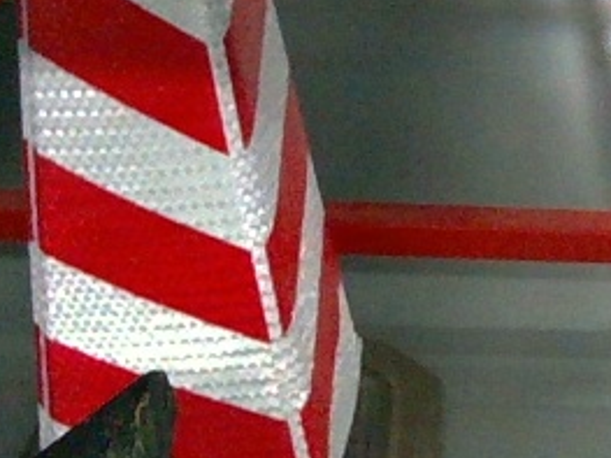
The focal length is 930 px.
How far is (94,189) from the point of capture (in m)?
0.600

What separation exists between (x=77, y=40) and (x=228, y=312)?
19.5 cm

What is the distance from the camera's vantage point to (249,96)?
1.913 feet

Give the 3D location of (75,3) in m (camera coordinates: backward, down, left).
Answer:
(-0.549, -0.128, 0.128)

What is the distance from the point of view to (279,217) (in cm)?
63.5

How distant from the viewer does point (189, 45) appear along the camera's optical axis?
0.551 m

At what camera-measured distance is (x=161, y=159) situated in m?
0.585

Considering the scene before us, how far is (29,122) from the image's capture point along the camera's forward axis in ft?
1.952

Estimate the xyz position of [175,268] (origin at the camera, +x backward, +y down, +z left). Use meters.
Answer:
(-0.618, 0.025, 0.081)

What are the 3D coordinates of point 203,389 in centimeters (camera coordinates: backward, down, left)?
(-65.8, 10.9, 6.7)

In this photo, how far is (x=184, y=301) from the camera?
0.629m

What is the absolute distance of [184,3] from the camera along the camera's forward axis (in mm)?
541

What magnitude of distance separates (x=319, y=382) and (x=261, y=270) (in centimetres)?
13.6

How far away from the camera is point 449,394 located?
0.949 meters
